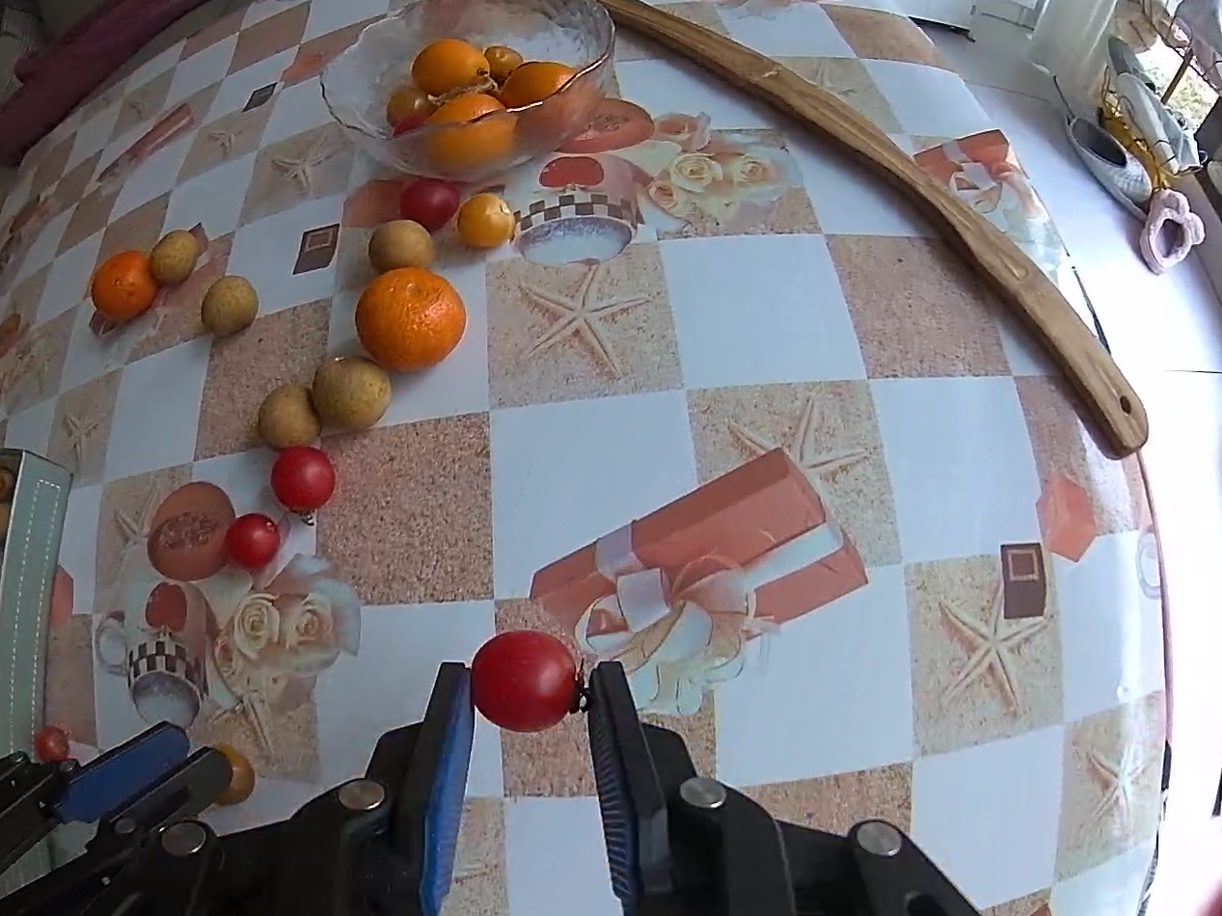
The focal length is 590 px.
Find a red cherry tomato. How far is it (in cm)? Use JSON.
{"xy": [523, 678], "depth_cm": 11.6}
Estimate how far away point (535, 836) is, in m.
0.168
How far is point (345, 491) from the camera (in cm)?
20.3
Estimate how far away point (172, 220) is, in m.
0.262
